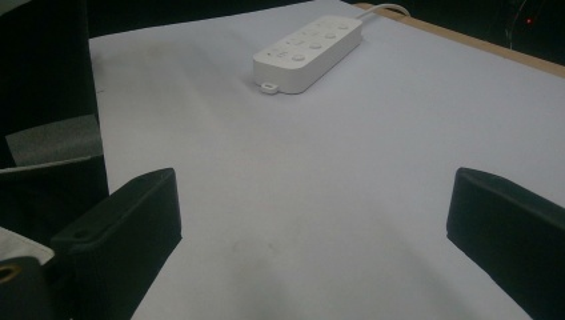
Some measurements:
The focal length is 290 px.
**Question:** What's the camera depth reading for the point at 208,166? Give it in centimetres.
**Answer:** roughly 24.5 centimetres

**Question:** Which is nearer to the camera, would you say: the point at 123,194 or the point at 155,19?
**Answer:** the point at 123,194

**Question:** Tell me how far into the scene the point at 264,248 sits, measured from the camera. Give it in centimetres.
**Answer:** roughly 18.6 centimetres

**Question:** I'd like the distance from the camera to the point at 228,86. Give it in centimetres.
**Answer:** roughly 35.0 centimetres

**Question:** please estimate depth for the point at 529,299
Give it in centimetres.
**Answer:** roughly 6.8 centimetres

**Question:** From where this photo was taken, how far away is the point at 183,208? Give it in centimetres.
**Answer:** roughly 21.1 centimetres

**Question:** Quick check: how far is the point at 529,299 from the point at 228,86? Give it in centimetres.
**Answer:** roughly 33.0 centimetres

